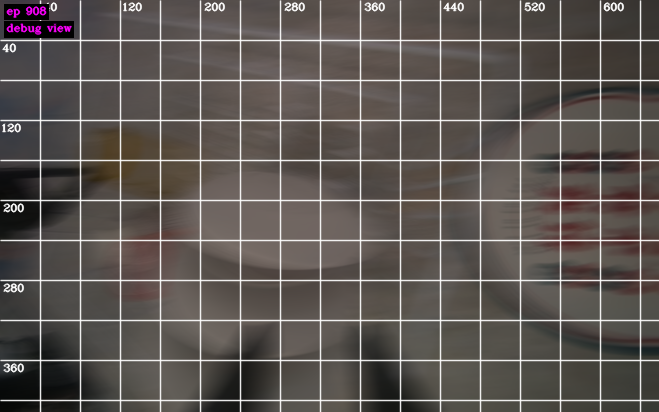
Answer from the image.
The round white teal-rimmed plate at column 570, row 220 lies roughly 262 millimeters from the fingertips.
